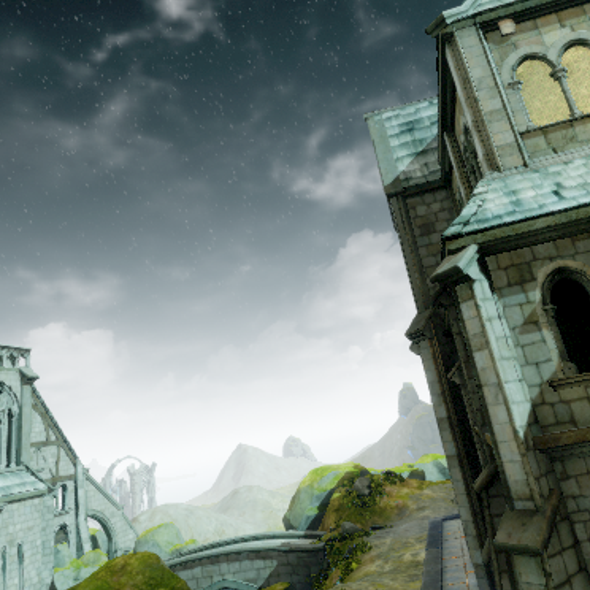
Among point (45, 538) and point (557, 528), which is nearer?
point (557, 528)

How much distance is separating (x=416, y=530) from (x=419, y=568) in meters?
7.08

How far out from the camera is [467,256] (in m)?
8.59

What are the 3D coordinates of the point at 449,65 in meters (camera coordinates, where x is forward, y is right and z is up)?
(11.62, 3.78, 5.59)

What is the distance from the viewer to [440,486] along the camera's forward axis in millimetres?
36454

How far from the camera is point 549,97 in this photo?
23163 millimetres

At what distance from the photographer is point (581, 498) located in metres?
7.91

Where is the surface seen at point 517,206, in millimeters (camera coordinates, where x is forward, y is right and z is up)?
(8987, 4123, 1650)

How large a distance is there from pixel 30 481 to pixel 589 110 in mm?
34092

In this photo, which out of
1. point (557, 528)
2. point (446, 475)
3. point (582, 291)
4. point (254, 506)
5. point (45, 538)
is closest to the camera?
point (557, 528)

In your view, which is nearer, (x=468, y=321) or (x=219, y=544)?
(x=468, y=321)

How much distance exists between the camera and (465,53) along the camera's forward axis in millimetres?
10922

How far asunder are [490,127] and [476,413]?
6.33 meters

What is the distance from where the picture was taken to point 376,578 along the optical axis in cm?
2114

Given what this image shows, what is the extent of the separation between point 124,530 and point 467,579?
1239 inches

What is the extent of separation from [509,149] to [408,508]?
27.9 metres

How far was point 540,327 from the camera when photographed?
8.54m

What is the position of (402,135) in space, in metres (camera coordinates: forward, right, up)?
(21.79, 4.83, 7.18)

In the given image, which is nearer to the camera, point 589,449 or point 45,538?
point 589,449

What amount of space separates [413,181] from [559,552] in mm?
14995

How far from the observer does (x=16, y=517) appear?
27.5 metres

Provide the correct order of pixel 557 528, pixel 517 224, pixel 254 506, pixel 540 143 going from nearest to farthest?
pixel 557 528, pixel 517 224, pixel 540 143, pixel 254 506

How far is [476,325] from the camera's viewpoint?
861 cm
